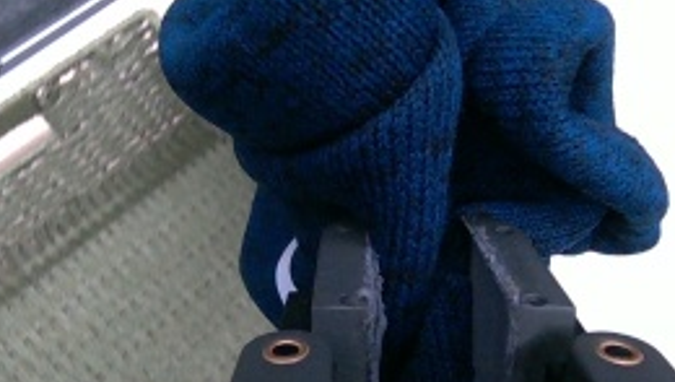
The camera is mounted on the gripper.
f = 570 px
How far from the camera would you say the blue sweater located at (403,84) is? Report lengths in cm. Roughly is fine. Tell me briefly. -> The z-distance from the camera to the blue sweater located at (403,84) is 9 cm.
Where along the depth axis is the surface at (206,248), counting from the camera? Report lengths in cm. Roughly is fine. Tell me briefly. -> The camera is separated from the surface at (206,248) by 40 cm.
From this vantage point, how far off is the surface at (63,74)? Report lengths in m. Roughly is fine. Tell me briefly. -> From the viewpoint of this photo, the surface at (63,74) is 0.34 m away.
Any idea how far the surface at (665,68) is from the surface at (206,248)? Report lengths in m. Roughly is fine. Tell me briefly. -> Between the surface at (665,68) and the surface at (206,248), the distance is 0.39 m.
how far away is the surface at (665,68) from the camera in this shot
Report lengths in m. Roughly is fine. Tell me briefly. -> In camera coordinates, the surface at (665,68) has a depth of 0.45 m.
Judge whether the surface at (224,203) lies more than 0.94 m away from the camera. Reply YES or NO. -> NO
